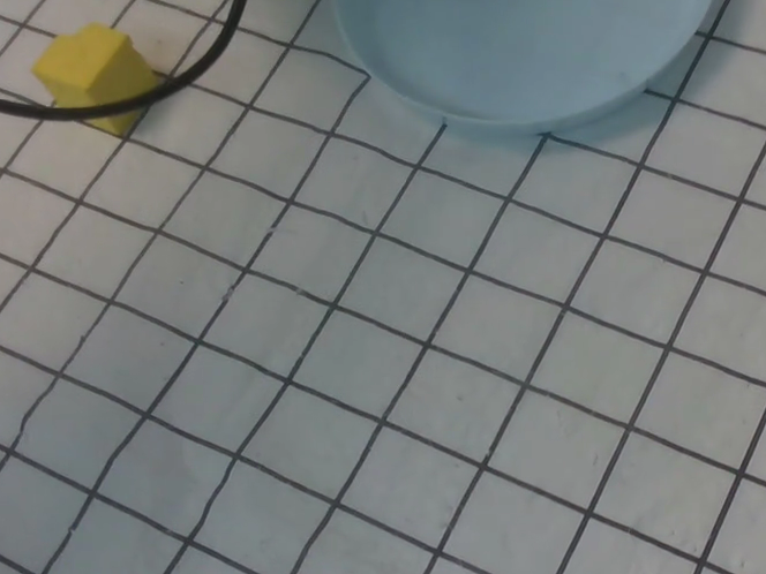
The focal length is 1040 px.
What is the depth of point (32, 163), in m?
0.525
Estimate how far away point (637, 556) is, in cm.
41.1
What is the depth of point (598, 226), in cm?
47.3
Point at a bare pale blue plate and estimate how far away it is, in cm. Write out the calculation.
Pixel: (516, 55)
Edges: (355, 56), (675, 56)
Size in pixels = 675 - 355 = 320 px
True size ≈ 15.4 cm
Distance from the camera = focal length * true size / size in pixels = 1040 * 15.4 / 320 = 50.0 cm
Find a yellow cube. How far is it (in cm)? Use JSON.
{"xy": [90, 69], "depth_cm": 49.6}
